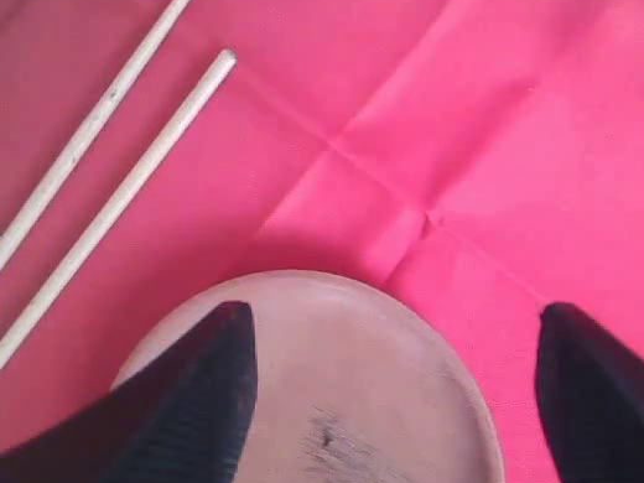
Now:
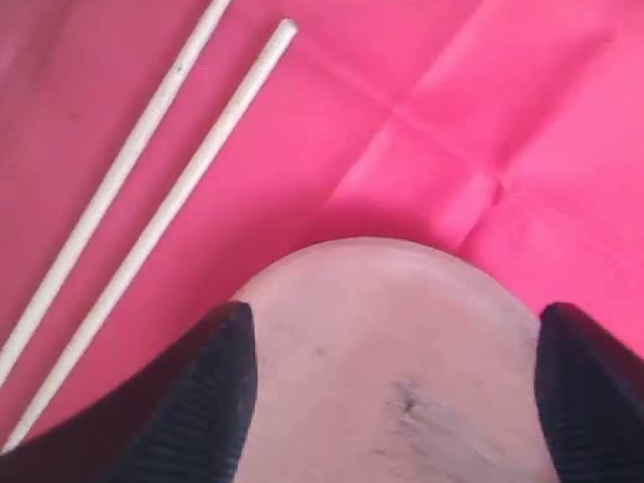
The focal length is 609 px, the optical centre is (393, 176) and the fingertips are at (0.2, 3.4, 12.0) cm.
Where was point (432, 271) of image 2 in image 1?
[357, 304]
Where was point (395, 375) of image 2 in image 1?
[314, 409]
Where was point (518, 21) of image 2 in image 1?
[452, 63]
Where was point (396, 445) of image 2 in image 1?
[312, 482]
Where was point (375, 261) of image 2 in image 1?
[302, 293]
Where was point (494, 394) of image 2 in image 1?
[412, 428]
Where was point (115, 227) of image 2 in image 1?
[35, 250]
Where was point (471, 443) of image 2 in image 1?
[386, 479]
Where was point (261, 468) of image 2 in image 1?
out of view
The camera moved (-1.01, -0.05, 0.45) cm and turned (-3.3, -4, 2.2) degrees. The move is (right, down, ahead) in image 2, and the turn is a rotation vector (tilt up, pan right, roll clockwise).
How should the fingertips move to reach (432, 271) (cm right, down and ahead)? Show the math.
Same point in image 1: (357, 304)
Lens distortion: small
Without the rotation = (357, 304) rotated by (3.3, 4, -2.2) degrees = (404, 268)
Parallax in x = 404 - 432 = -28 px
Pixels from centre = 404 - 393 = 11 px
Depth = (focal length × move right - pixels from centre × move ahead) / parallax = (609 × (-1.01) - 11 × 0.45) / (-28) = (-615.09 - 4.95) / (-28) = -620.04 / (-28) = 22.1 cm
Right of the camera = (x - centre x) × depth / focal length = (432 - 393) × 22.1 / 609 = 1.4 cm
Down from the camera = (y - centre y) × depth / focal length = (271 - 176) × 22.1 / 609 = 3.4 cm
Offset = (right, down, depth) - fingertips = (1.4, 3.4, 22.1) - (0.2, 3.4, 12.0) = (1.2, 0.0, 10.1) cm
Between the fingers? no
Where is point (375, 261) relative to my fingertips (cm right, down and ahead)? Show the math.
Same point in image 1: (302, 293)
Lens distortion: small
Without the rotation = (302, 293) rotated by (3.3, 4, -2.2) degrees = (350, 259)
Parallax in x = 350 - 375 = -25 px
Pixels from centre = 350 - 393 = -43 px
Depth = (focal length × move right - pixels from centre × move ahead) / parallax = (609 × (-1.01) - (-43) × 0.45) / (-25) = (-615.09 - (-19.35)) / (-25) = -595.74 / (-25) = 23.8 cm
Right of the camera = (x - centre x) × depth / focal length = (375 - 393) × 23.8 / 609 = -0.7 cm
Down from the camera = (y - centre y) × depth / focal length = (261 - 176) × 23.8 / 609 = 3.3 cm
Offset = (right, down, depth) - fingertips = (-0.7, 3.3, 23.8) - (0.2, 3.4, 12.0) = (-0.9, -0.1, 11.8) cm
Between the fingers? no
